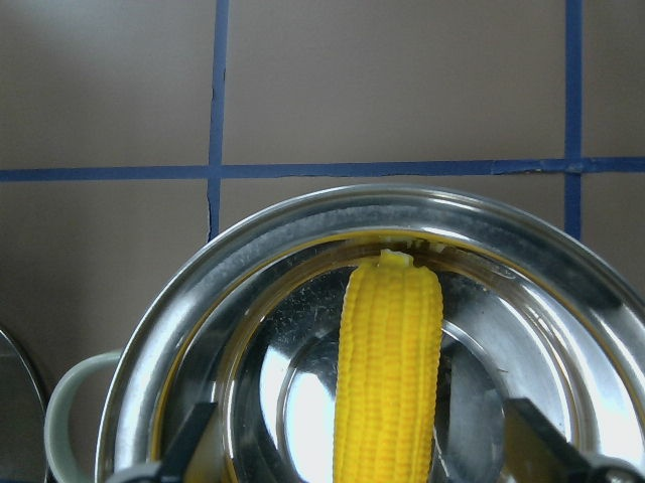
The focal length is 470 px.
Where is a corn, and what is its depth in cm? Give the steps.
Pixel: (393, 307)
Endpoints: (339, 365), (436, 371)
Span in pixels = sqrt((436 - 339)**2 + (371 - 365)**2) = 97 px
True span ~ 4.5 cm
Depth = focal length * true span / span in pixels = 470 * 4.5 / 97 = 21.8 cm
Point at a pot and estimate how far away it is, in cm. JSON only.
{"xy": [542, 324], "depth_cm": 22.7}
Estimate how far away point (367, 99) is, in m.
0.320
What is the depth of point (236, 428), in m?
0.258
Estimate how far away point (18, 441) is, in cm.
35.0
